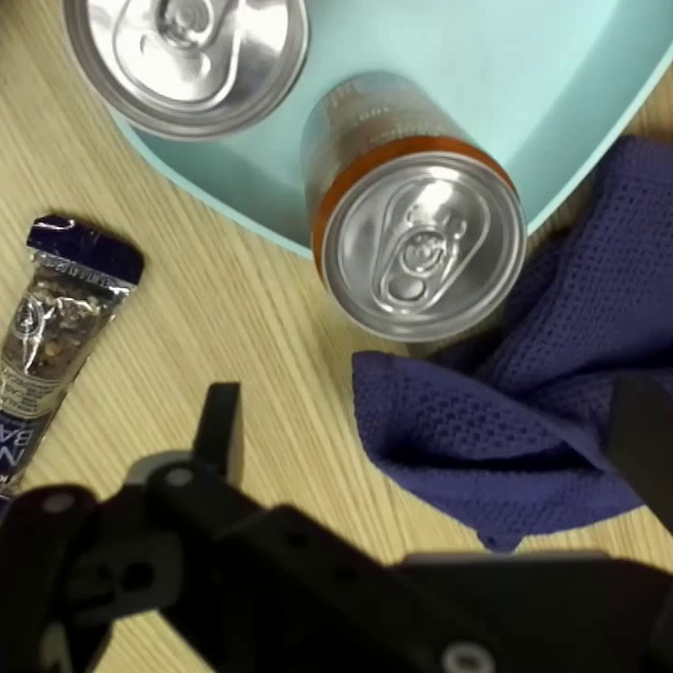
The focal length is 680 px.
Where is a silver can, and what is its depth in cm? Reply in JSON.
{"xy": [190, 62], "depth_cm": 15.4}
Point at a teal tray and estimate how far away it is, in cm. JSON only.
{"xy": [538, 68], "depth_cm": 26.0}
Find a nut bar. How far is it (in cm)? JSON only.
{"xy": [86, 279], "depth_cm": 27.8}
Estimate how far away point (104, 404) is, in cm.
32.4
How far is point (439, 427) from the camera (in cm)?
28.2
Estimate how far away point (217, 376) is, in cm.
32.0
